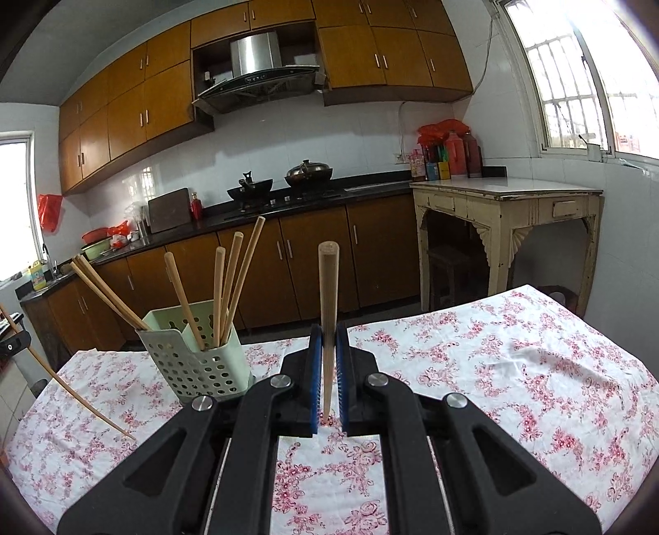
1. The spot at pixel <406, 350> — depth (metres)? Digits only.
0.4
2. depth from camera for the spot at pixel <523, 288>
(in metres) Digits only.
0.5
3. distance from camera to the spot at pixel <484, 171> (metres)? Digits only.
1.6
